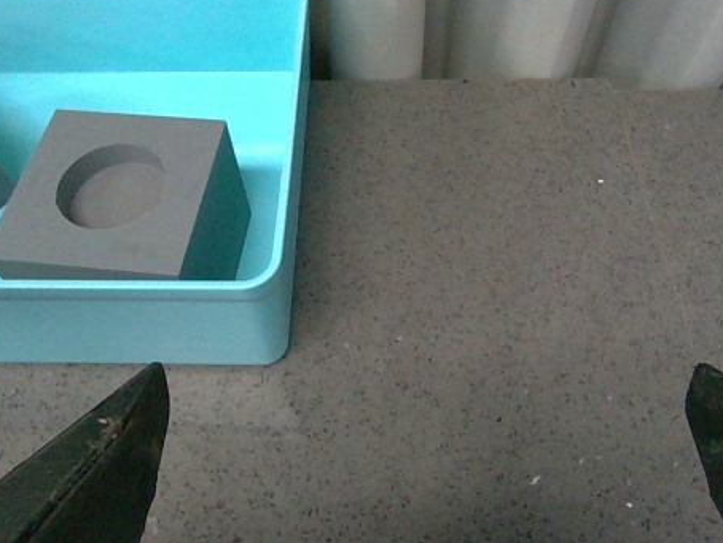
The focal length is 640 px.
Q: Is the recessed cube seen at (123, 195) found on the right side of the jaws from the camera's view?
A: no
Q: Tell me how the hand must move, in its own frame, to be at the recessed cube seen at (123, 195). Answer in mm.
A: Move the gripper 123 mm left, 64 mm down and 196 mm forward.
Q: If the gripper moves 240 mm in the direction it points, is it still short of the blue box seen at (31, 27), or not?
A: yes
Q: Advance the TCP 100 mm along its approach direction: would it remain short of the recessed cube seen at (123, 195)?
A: yes
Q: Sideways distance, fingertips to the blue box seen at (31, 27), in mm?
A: Just about 231 mm left.
